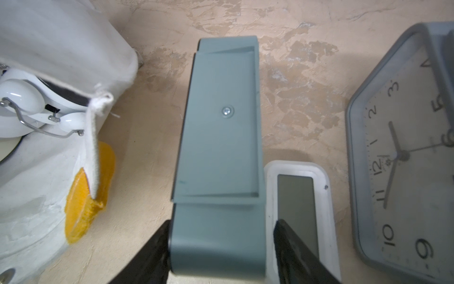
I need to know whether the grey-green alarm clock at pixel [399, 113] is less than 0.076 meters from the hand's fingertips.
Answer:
No
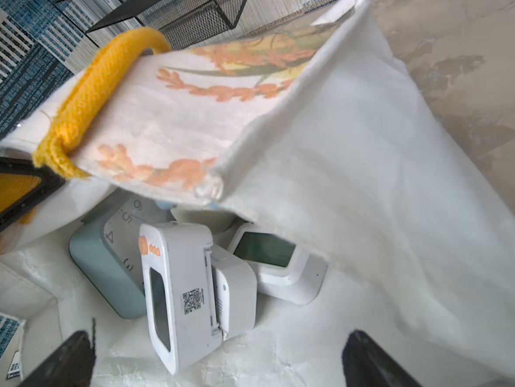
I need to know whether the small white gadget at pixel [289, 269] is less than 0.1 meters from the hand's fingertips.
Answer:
No
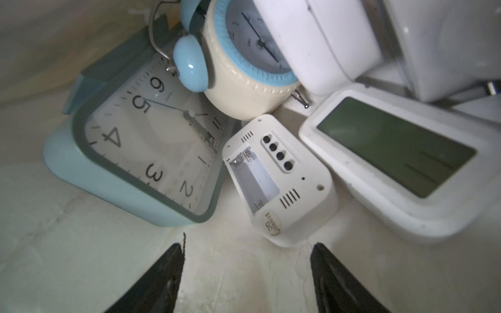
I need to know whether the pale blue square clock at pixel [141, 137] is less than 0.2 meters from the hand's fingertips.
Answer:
Yes
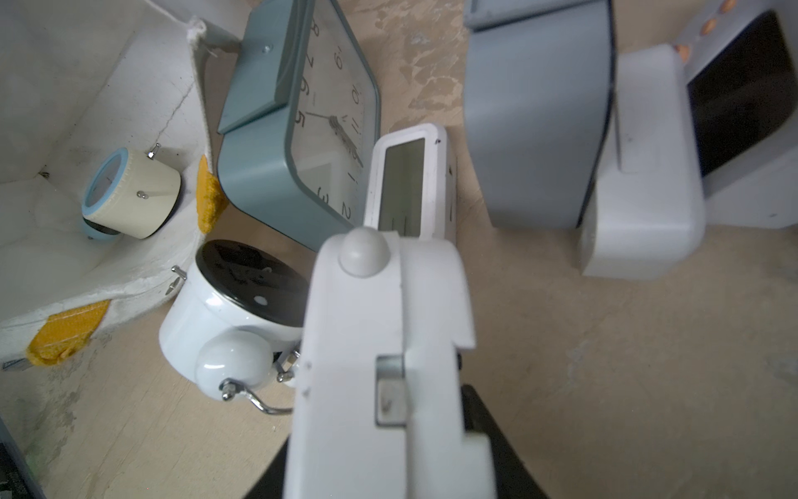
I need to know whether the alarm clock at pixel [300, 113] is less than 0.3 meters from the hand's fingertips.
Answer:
Yes
